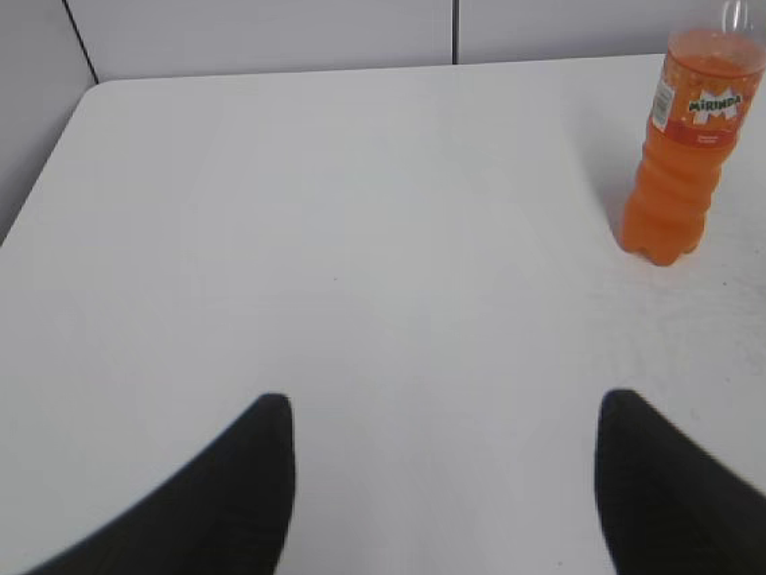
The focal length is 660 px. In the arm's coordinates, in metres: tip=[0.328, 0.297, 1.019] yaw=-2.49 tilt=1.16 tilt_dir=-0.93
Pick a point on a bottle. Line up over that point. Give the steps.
Bottle: pixel (719, 49)
Where the gripper would land: below the image
Gap right in the image: about 0.169 m
Gap up in the image: about 0.309 m
Image right, in the arm's axes = (cos(yaw), sin(yaw)) = (cos(-2.49), sin(-2.49)) = (-0.795, -0.606)
Image up, in the arm's axes = (-sin(yaw), cos(yaw)) = (0.606, -0.795)
Move = gap right * image right + gap up * image up = 0.169 * (-0.795, -0.606) + 0.309 * (0.606, -0.795) = (0.053, -0.348) m
Target = tip + move = (0.328, 0.297) + (0.053, -0.348) = (0.381, -0.051) m
Distance to move = sqrt(0.053^2 + (-0.348)^2) = 0.352 m
Lined up already (within 0.02 m)? 0.352 >= 0.02, so no
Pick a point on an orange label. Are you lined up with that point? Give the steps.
Orange label: pixel (698, 107)
Where the gripper would land: below the image
Gap right in the image: about 0.164 m
Gap up in the image: about 0.301 m
Image right, in the arm's axes = (cos(yaw), sin(yaw)) = (cos(-2.49), sin(-2.49)) = (-0.795, -0.606)
Image up, in the arm's axes = (-sin(yaw), cos(yaw)) = (0.606, -0.795)
Move = gap right * image right + gap up * image up = 0.164 * (-0.795, -0.606) + 0.301 * (0.606, -0.795) = (0.052, -0.339) m
Target = tip + move = (0.328, 0.297) + (0.052, -0.339) = (0.380, -0.042) m
Distance to move = sqrt(0.052^2 + (-0.339)^2) = 0.343 m
Lined up (within 0.02 m)? 0.343 >= 0.02, so no
